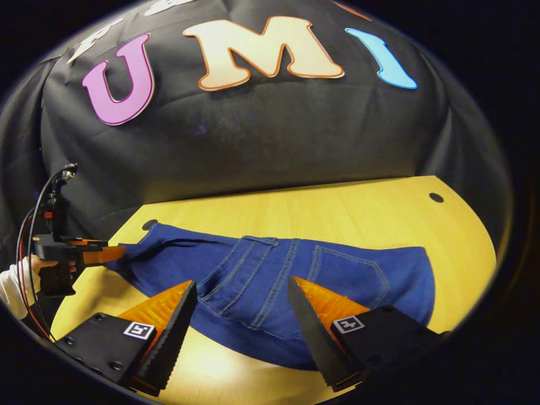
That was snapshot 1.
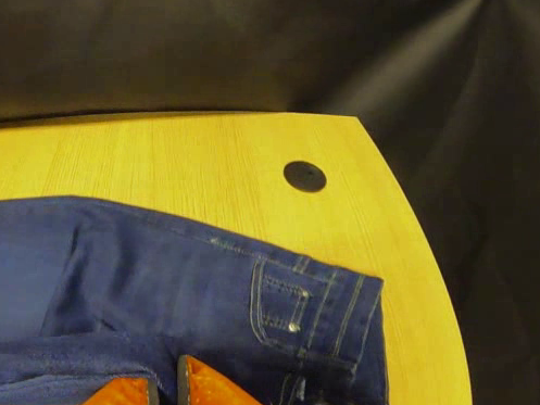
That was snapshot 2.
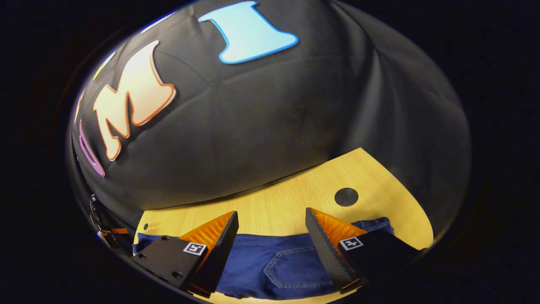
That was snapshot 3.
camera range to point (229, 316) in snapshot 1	18.6 cm
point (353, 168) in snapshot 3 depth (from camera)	34.4 cm
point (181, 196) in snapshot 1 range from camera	52.7 cm
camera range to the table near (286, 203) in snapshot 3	34.1 cm
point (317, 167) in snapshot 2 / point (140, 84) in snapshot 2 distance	28.4 cm
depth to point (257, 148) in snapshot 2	49.9 cm
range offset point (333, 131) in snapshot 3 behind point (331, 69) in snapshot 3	10.5 cm
